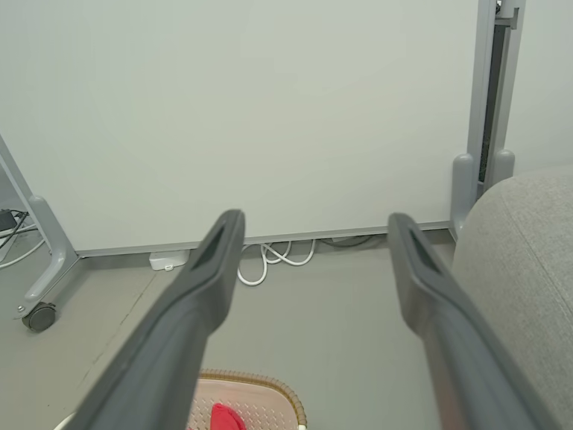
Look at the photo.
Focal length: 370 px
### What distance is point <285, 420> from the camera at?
Approx. 18.4 in

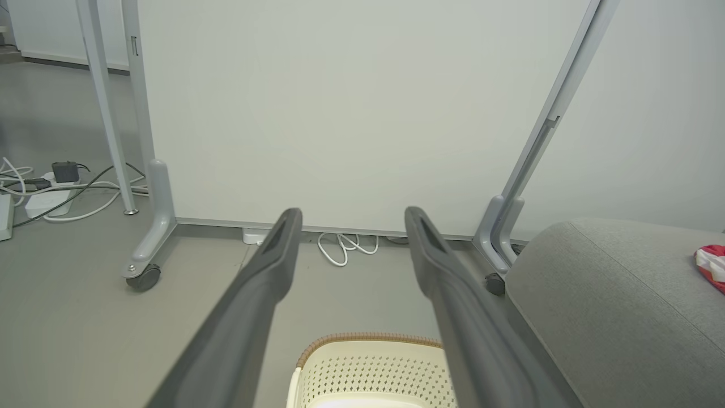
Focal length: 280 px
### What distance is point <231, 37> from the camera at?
Approx. 21.9 in

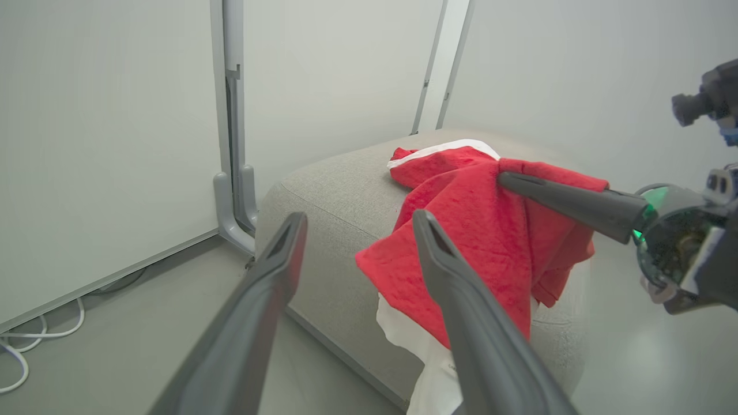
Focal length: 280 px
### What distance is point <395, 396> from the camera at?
Approx. 17.8 in

